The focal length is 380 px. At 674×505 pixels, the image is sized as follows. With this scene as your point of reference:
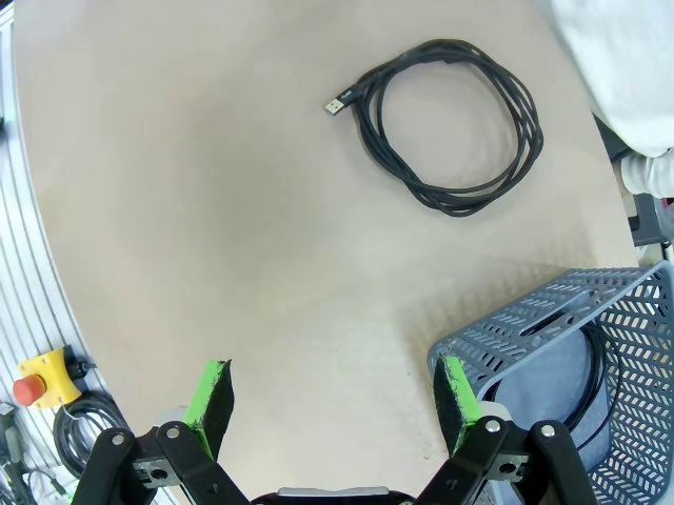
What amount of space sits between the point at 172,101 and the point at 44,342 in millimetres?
411

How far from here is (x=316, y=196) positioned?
12.84 inches

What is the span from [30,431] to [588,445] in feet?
2.709

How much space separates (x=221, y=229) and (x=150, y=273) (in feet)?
0.256

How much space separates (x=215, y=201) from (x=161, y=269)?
78 millimetres

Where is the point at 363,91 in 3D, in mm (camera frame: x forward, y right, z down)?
(307, 24, -147)

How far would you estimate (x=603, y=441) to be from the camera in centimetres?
36.6

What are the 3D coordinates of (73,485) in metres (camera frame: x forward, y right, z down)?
(0.420, -0.414, 0.353)

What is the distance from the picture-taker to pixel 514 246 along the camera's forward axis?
0.346 meters

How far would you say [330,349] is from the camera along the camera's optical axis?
13.13 inches

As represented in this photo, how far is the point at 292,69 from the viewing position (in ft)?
1.046

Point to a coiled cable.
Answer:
(453, 203)

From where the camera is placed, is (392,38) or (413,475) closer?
(392,38)

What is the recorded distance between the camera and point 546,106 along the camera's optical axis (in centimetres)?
34.4

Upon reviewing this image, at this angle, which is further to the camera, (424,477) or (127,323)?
(424,477)

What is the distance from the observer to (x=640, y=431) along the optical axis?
1.004 feet

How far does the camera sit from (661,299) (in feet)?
0.810

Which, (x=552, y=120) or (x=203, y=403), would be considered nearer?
(x=203, y=403)
